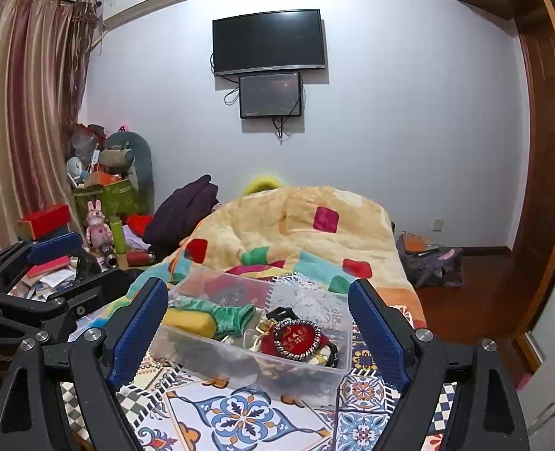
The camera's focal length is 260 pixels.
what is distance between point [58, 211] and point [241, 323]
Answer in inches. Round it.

It's about 49 in.

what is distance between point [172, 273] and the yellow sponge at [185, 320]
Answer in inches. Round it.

It's about 21 in.

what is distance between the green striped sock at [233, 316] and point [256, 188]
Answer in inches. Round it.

It's about 59 in.

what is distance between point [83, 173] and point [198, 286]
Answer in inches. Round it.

It's about 72 in.

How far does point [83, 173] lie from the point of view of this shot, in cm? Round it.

About 154 cm.

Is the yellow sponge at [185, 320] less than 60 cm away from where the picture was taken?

yes

